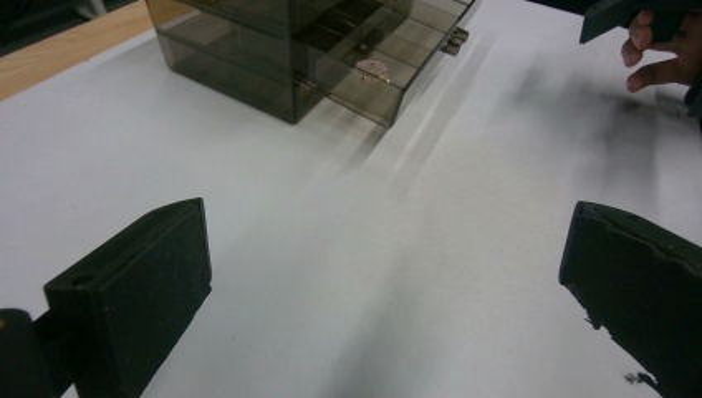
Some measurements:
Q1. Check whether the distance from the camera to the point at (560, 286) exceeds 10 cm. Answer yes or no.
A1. yes

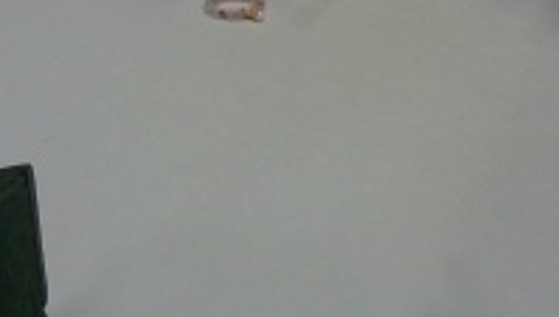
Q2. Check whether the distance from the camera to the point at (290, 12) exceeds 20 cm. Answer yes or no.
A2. yes

